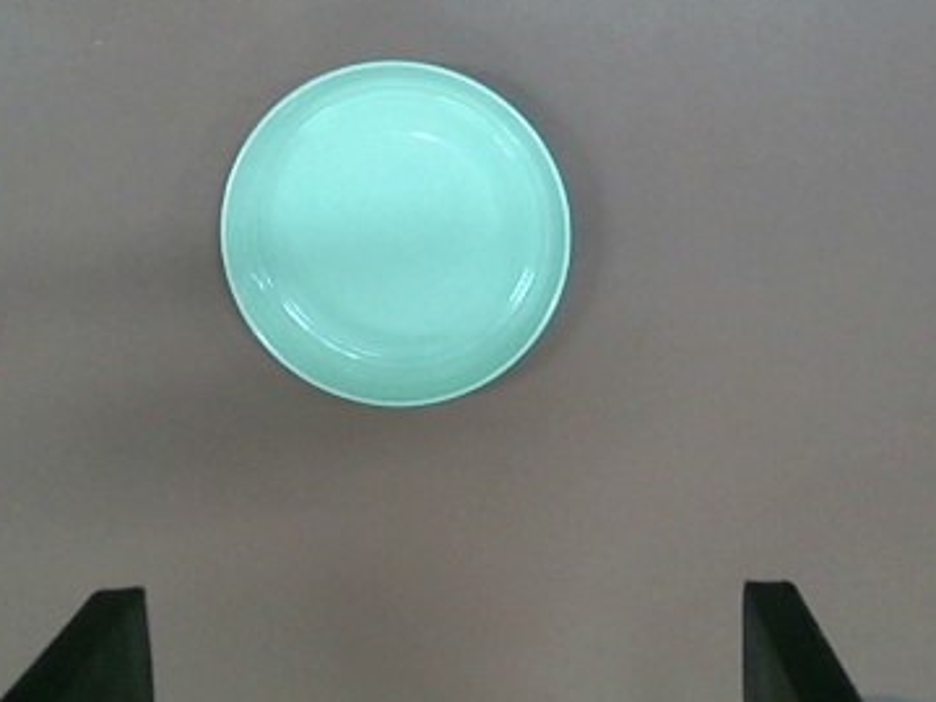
Is the tool tip left of the light green plate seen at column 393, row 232?
(A) Yes (B) No
B
To get the light green plate straight ahead of the gripper, up or down in its camera view?
(A) up (B) down
A
Is the gripper going to be short of the light green plate even after moving 30 cm in the direction it points?
(A) Yes (B) No
A
